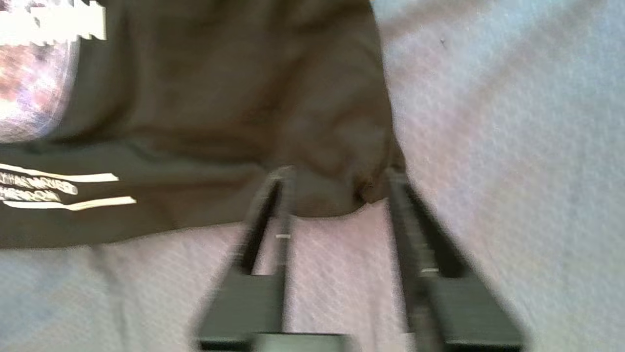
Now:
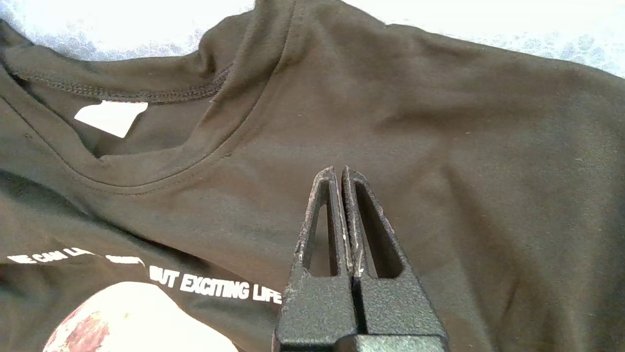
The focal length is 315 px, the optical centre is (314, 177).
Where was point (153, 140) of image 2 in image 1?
out of view
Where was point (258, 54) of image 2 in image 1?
out of view
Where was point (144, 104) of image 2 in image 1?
out of view
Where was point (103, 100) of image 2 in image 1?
out of view
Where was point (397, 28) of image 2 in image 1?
out of view
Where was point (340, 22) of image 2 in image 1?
out of view
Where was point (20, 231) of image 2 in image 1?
out of view
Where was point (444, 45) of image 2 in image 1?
out of view
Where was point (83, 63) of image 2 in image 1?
out of view
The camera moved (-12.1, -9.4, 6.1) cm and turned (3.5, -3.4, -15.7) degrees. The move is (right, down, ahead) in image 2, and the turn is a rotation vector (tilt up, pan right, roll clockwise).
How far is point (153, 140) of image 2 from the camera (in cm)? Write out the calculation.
In image 1: out of view, so can't triangulate
Depth ≈ 16.9 cm
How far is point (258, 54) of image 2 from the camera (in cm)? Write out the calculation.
In image 1: out of view, so can't triangulate
Depth ≈ 14.2 cm
